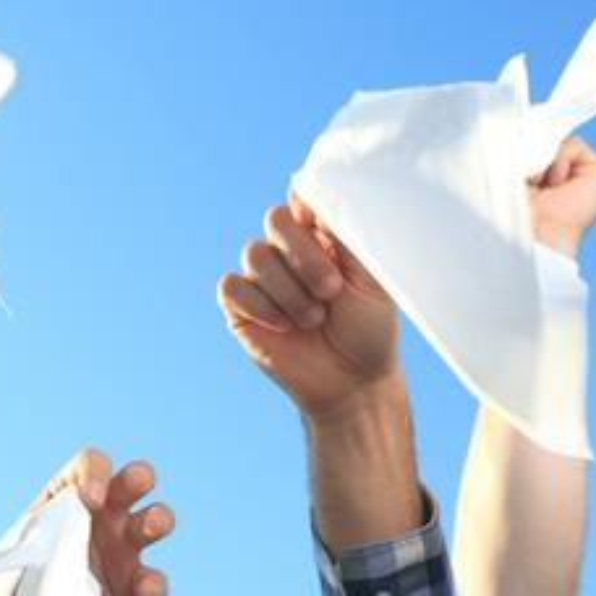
Seen from the camera, the white tissue at (477, 223) lies at a depth of 4.9 feet.
